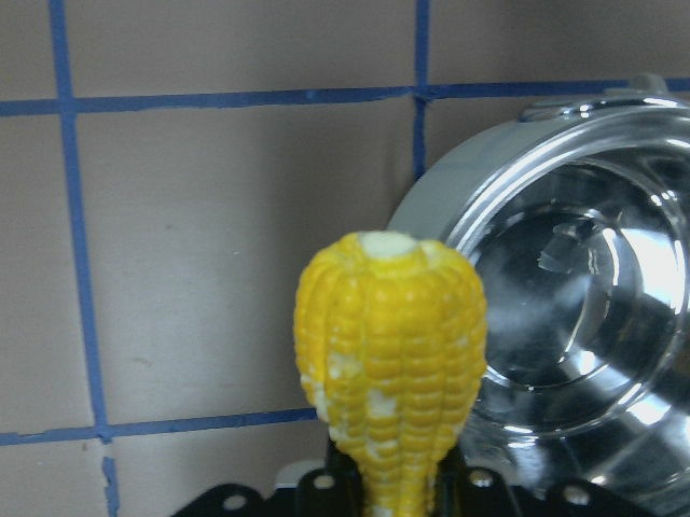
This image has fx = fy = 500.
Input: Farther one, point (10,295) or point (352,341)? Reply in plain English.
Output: When point (10,295) and point (352,341) are compared by camera distance, the farther is point (10,295).
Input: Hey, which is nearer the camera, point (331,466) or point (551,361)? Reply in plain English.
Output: Of point (331,466) and point (551,361), the lower depth value goes to point (331,466).
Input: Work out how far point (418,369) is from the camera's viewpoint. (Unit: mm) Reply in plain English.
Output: The scene depth at point (418,369) is 114 mm.
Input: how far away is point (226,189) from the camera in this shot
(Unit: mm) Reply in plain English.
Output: The camera sees point (226,189) at a depth of 310 mm.
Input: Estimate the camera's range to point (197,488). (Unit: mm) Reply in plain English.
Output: The z-distance from the camera to point (197,488) is 349 mm.
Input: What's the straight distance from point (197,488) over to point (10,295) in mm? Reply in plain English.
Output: The actual distance between point (197,488) and point (10,295) is close to 176 mm.
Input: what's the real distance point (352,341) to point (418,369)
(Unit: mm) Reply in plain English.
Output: Measured in 3D, the distance from point (352,341) to point (418,369) is 16 mm.
